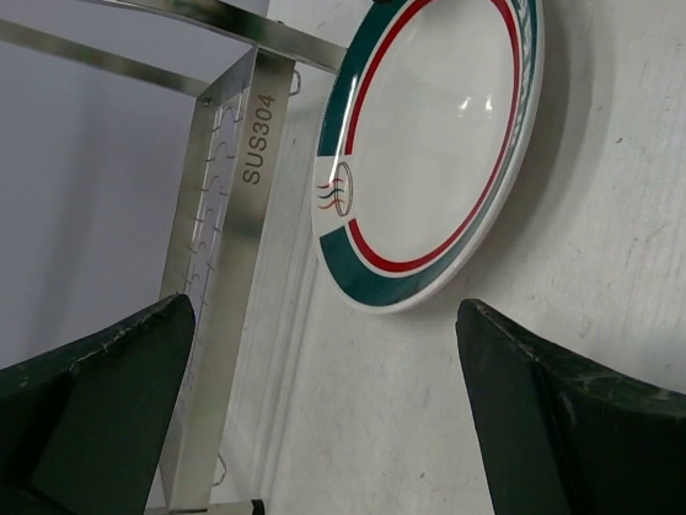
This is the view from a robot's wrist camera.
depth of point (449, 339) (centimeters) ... 23
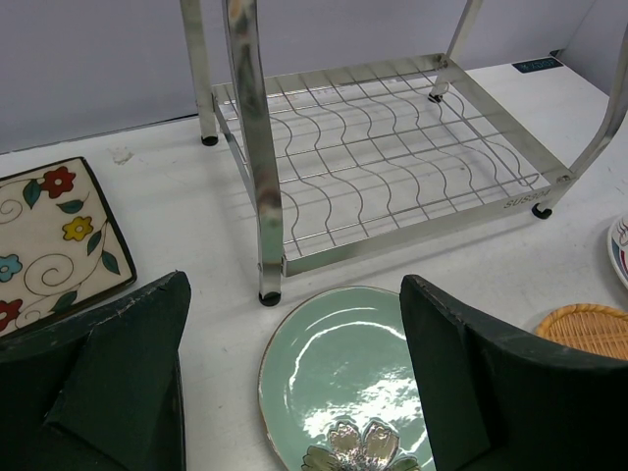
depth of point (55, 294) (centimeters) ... 38
